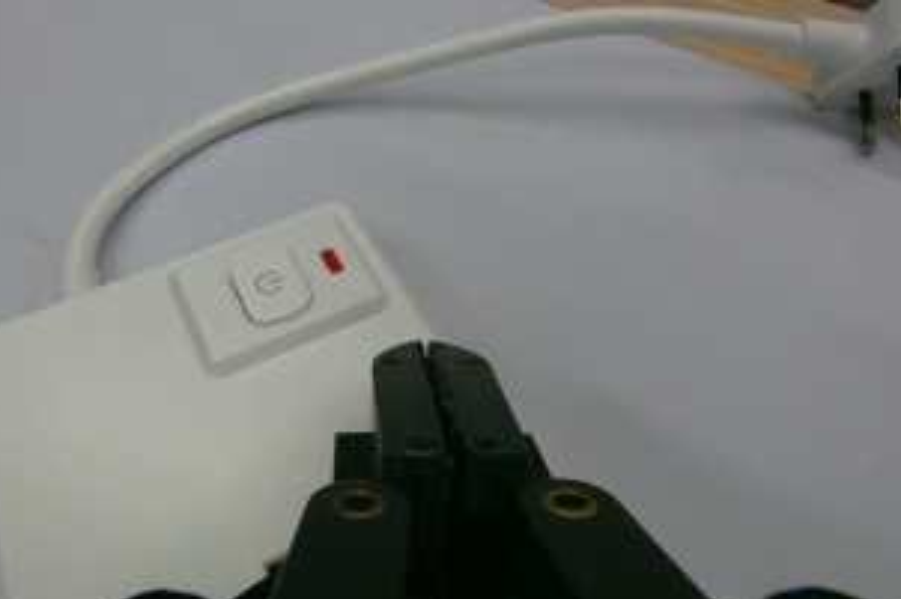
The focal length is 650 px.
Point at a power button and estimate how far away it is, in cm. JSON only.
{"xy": [270, 287], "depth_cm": 12.9}
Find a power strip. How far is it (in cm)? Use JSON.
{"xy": [171, 391], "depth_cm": 12.0}
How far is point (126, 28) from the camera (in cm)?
22.7
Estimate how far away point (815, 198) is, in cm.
17.5
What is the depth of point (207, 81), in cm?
20.9
